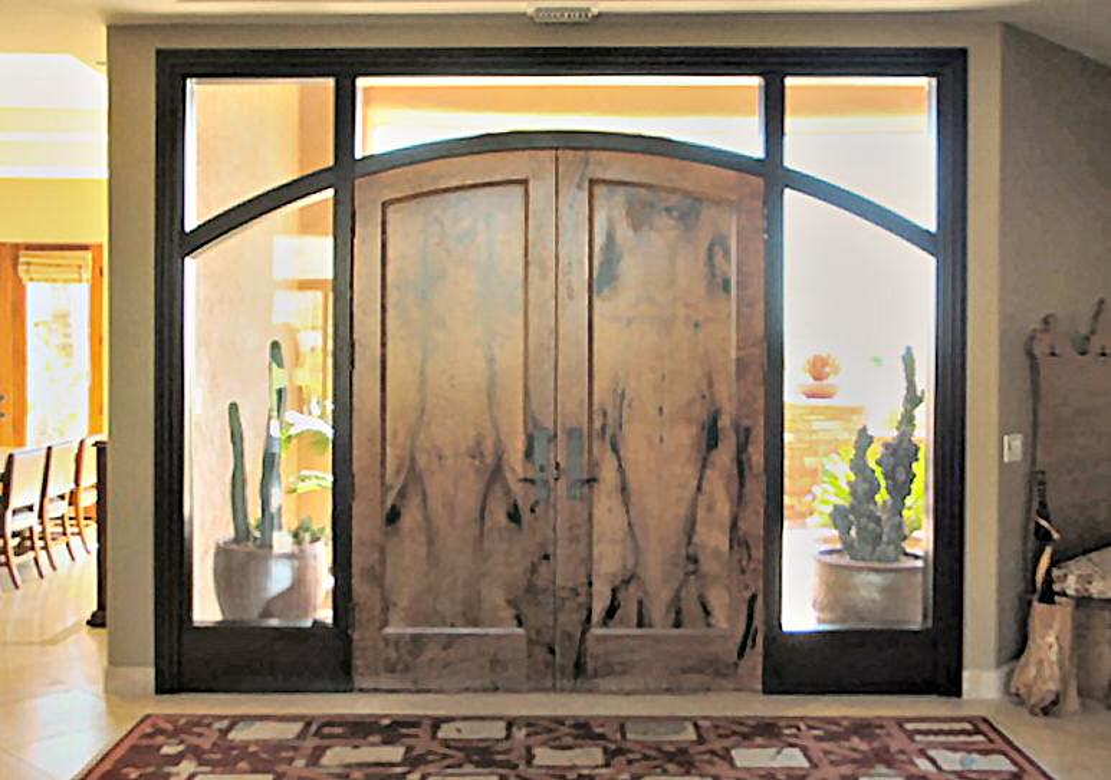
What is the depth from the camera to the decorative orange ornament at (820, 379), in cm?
518.0
